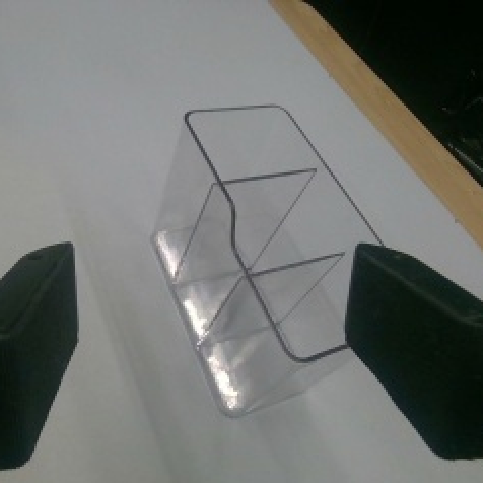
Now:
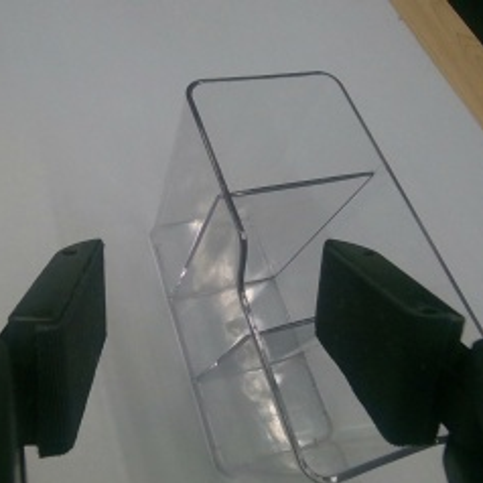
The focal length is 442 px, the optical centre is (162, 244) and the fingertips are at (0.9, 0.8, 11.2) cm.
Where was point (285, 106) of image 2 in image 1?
[251, 128]
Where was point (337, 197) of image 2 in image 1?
[296, 187]
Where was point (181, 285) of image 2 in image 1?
[180, 275]
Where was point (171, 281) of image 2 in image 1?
[171, 274]
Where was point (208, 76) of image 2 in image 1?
[197, 107]
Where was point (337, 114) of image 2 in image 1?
[288, 131]
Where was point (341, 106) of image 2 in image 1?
[291, 126]
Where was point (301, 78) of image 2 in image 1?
[261, 109]
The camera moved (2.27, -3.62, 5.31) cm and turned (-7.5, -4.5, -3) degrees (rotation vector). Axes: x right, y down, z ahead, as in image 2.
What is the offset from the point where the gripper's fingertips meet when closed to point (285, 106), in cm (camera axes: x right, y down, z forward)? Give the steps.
Match in image 1: (251, 128)
Lens distortion: small
Without the rotation = (251, 128) rotated by (7.5, 4.5, 3) degrees = (301, 67)
Disparity in y = 67 - 106 = -39 px
Pixels from centre = 67 - 244 = -177 px
Depth = (focal length × move down - pixels from centre × move ahead) / disparity = (442 × (-3.62) - (-177) × 5.31) / (-39) = (-1600.04 - (-939.87)) / (-39) = -660.17 / (-39) = 16.9 cm
Right of the camera = (x - centre x) × depth / focal length = (285 - 162) × 16.9 / 442 = 4.7 cm
Down from the camera = (y - centre y) × depth / focal length = (106 - 244) × 16.9 / 442 = -5.3 cm
From the fingertips = (right, down, depth) - fingertips = (4.7, -5.3, 16.9) - (0.9, 0.8, 11.2) = (3.8, -6.1, 5.7) cm
Between the fingers? no
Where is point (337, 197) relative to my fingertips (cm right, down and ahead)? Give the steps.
Match in image 1: (296, 187)
Lens distortion: small
Without the rotation = (296, 187) rotated by (7.5, 4.5, 3) degrees = (343, 133)
Disparity in y = 133 - 197 = -64 px
Pixels from centre = 133 - 244 = -111 px
Depth = (focal length × move down - pixels from centre × move ahead) / disparity = (442 × (-3.62) - (-111) × 5.31) / (-64) = (-1600.04 - (-589.41)) / (-64) = -1010.63 / (-64) = 15.8 cm
Right of the camera = (x - centre x) × depth / focal length = (337 - 162) × 15.8 / 442 = 6.3 cm
Down from the camera = (y - centre y) × depth / focal length = (197 - 244) × 15.8 / 442 = -1.7 cm
From the fingertips = (right, down, depth) - fingertips = (6.3, -1.7, 15.8) - (0.9, 0.8, 11.2) = (5.4, -2.5, 4.6) cm
Between the fingers? no
